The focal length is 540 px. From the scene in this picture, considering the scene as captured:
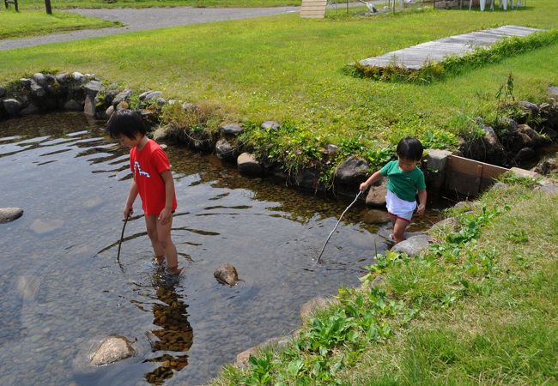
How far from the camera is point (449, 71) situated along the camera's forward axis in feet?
33.8

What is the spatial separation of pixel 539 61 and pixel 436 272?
8881 mm

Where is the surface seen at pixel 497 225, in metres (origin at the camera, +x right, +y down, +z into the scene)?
(1.89, 0.28, 4.69)

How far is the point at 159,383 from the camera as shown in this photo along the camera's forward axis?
4047 millimetres

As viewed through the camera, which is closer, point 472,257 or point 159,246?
point 472,257

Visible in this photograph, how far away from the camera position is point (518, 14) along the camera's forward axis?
63.1 feet

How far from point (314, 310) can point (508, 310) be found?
57.8 inches

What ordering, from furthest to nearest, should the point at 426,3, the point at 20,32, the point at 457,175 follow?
the point at 426,3
the point at 20,32
the point at 457,175

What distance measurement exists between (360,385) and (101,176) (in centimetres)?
617

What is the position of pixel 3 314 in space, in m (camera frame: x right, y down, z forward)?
(-2.49, 1.10, 4.92)

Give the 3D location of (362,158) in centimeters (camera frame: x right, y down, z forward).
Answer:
(108, -45, 703)

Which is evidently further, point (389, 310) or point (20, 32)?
point (20, 32)

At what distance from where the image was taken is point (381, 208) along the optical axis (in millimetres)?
6719

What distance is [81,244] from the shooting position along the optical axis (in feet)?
20.1

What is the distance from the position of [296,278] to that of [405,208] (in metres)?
1.38

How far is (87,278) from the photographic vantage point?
5465mm

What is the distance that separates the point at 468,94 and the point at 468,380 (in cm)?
692

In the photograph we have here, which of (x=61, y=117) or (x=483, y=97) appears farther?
(x=61, y=117)

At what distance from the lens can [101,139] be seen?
32.7 ft

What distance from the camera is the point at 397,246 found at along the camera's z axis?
498 centimetres

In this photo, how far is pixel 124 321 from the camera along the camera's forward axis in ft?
15.7

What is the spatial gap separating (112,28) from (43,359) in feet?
55.6

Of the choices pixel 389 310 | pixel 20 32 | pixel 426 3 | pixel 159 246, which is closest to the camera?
pixel 389 310
